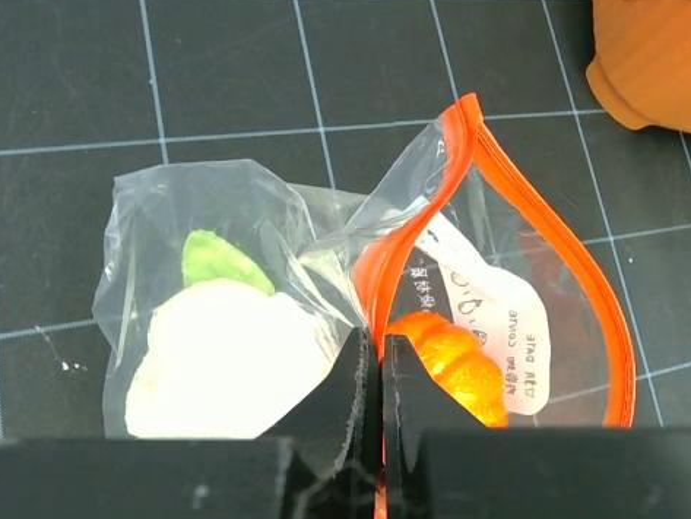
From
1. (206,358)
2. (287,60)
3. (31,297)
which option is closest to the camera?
(206,358)

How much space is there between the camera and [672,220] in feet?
1.48

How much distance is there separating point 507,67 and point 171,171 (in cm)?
26.9

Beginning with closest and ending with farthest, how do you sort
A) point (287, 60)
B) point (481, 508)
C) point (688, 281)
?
point (481, 508) < point (287, 60) < point (688, 281)

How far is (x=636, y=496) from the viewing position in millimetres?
31

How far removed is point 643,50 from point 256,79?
275mm

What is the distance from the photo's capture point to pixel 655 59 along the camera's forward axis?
392 millimetres

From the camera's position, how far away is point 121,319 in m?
0.34

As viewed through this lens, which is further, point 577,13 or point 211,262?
point 577,13

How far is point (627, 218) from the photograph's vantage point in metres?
0.44

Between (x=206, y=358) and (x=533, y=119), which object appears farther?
(x=533, y=119)

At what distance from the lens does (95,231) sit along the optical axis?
0.35 metres

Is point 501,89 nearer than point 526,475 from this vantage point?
No

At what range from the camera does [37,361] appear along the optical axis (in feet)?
1.07

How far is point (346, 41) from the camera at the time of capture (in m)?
0.42

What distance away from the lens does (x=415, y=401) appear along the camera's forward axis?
9.7 centimetres

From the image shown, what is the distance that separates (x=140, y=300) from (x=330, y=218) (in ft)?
0.42

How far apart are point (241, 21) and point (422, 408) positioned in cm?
37.7

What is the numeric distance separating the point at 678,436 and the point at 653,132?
0.51 meters

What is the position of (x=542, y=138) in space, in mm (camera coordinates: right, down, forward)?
(155, -95, 441)

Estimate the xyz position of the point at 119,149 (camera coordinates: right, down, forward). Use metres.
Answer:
(-0.139, -0.067, 0.367)

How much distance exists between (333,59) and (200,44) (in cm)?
9.1

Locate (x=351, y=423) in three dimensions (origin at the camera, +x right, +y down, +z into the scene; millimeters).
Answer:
(1, 25, 88)
